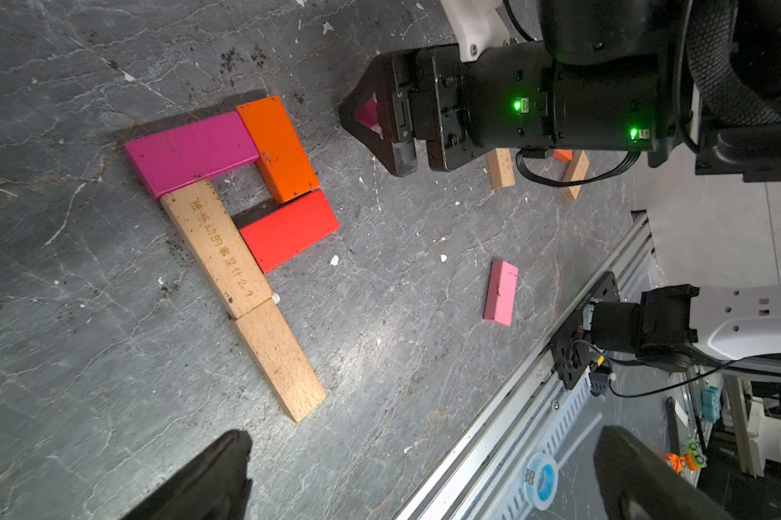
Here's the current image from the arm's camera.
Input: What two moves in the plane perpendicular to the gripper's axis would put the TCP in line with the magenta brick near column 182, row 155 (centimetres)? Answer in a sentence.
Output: To center the magenta brick near column 182, row 155 on the tool axis, the gripper moves 13.4 centimetres left and 4.3 centimetres up.
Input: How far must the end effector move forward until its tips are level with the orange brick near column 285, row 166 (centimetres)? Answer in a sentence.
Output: In the gripper's forward direction, the gap from the tips to the orange brick near column 285, row 166 measures 17.1 centimetres.
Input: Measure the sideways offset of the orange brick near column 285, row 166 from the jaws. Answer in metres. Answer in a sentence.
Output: Relative to the jaws, the side-to-side position of the orange brick near column 285, row 166 is 0.091 metres left.
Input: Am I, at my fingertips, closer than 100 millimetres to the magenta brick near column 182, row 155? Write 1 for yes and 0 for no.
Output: 0
